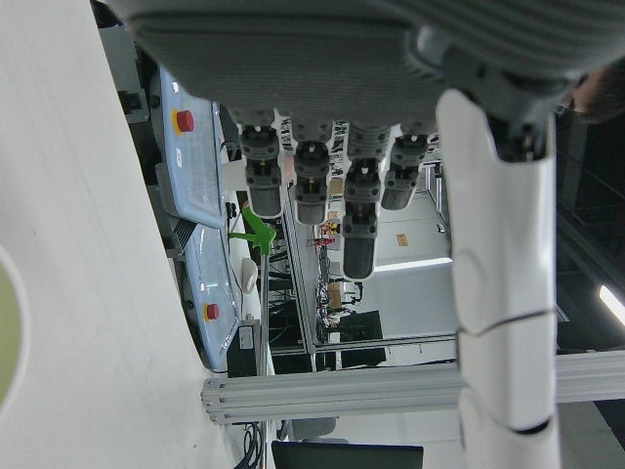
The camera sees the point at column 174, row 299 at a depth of 58.7 cm.
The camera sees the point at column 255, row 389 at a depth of 64.2 cm.
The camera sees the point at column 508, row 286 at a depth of 8.7 cm.
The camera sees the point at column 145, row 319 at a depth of 50.6 cm.
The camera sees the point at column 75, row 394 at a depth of 37.4 cm.
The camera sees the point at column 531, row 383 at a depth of 9.5 cm.
